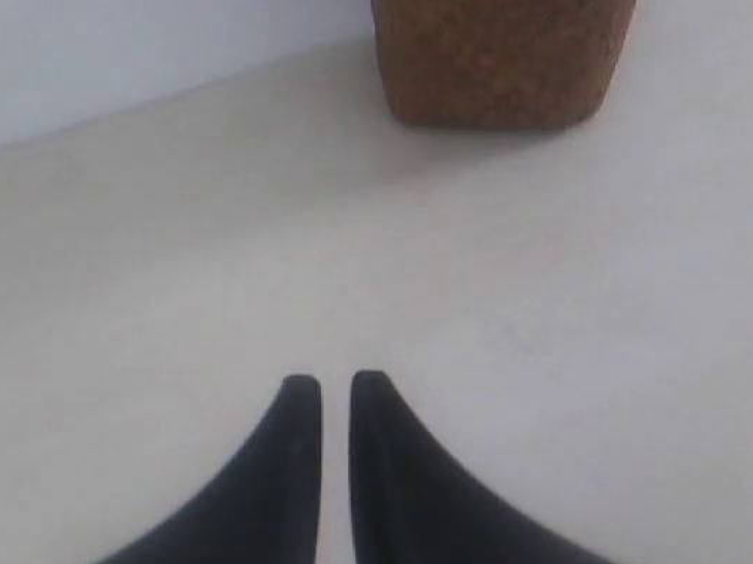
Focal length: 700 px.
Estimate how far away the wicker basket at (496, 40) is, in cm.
48.3
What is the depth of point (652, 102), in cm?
53.7
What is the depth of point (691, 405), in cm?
38.8
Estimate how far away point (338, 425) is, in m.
0.101
